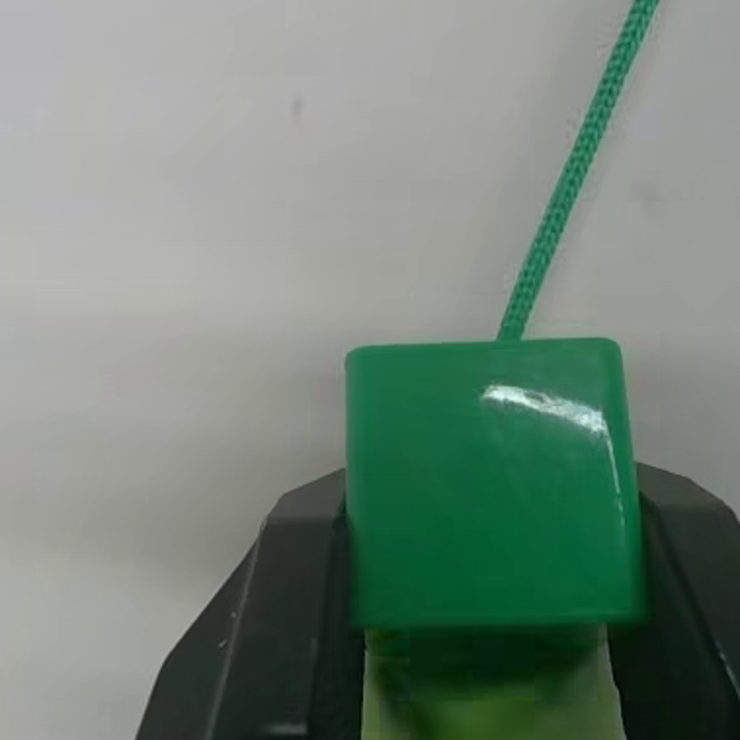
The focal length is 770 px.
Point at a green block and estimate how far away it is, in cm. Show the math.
Position in the image: (494, 498)
Edges: (347, 490), (636, 479)
Span in the image = sqrt((636 - 347)^2 + (490 - 479)^2) = 289 px
True span: about 2.8 cm
Distance = focal length * true span / span in the image = 770 * 2.8 / 289 = 7.5 cm
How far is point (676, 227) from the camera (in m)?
0.11
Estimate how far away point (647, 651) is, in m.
0.07
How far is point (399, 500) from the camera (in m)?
0.07
